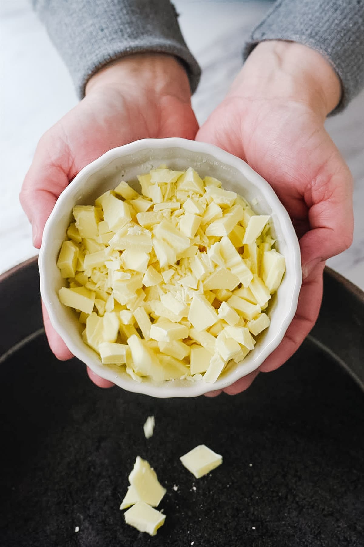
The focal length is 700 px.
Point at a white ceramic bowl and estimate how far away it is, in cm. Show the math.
Pixel: (128, 170)
Edges: (52, 214), (299, 286)
Size in pixels = √((299 - 52)² + (286 - 214)²) = 257 px
Real size ≈ 13.7 cm
Depth = focal length × real size / size in pixels = 700 × 13.7 / 257 = 37.3 cm
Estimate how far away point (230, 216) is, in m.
0.37
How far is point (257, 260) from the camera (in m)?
0.38
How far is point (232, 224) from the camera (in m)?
0.37
